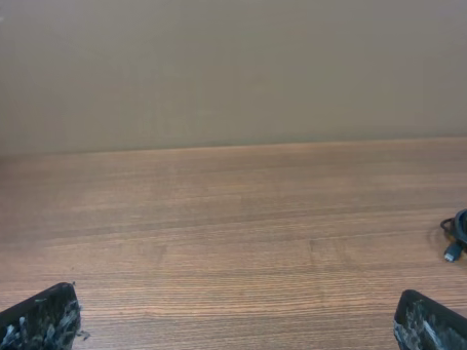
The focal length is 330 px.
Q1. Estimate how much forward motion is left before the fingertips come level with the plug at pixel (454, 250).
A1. 8.4 inches

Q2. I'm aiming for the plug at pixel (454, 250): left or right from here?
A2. Right

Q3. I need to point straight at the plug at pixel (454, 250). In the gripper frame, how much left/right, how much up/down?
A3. Right by 8.9 inches; down by 5.6 inches

